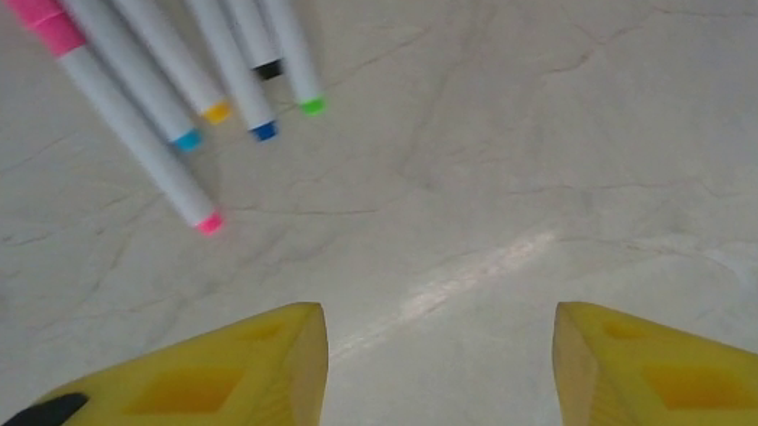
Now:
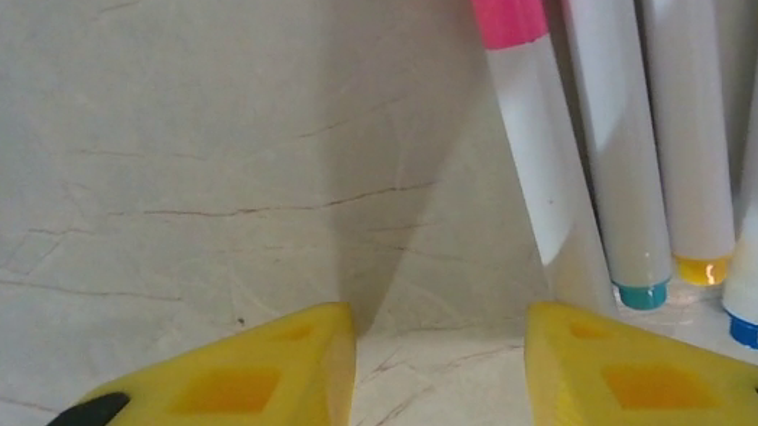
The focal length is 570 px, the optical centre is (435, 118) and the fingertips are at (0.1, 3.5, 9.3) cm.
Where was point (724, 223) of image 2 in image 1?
[211, 89]
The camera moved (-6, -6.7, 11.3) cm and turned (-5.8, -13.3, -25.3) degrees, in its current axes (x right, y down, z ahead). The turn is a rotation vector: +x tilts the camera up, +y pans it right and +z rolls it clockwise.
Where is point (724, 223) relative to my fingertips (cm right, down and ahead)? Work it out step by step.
Same point in image 1: (211, 89)
Lens distortion: small
With the camera's turn undone = (211, 89) rotated by (5.8, 13.3, 25.3) degrees = (391, -26)
Disparity in x = 391 − 724 = -333 px
Pixels from centre = 391 − 435 = -44 px
Depth = (focal length × move right − pixels from centre × move ahead) / disparity = (570 × (-6) − (-44) × 11.3) / (-333) = (-3420 − (-497.2)) / (-333) = -2922.8 / (-333) = 8.8 cm
Right of the camera = (x − centre x) × depth / focal length = (724 − 435) × 8.8 / 570 = 4.5 cm
Down from the camera = (y − centre y) × depth / focal length = (223 − 118) × 8.8 / 570 = 1.6 cm
From the fingertips = (right, down, depth) − fingertips = (4.5, 1.6, 8.8) − (0.1, 3.5, 9.3) = (4.4, -1.9, -0.5) cm
Between the fingers? no
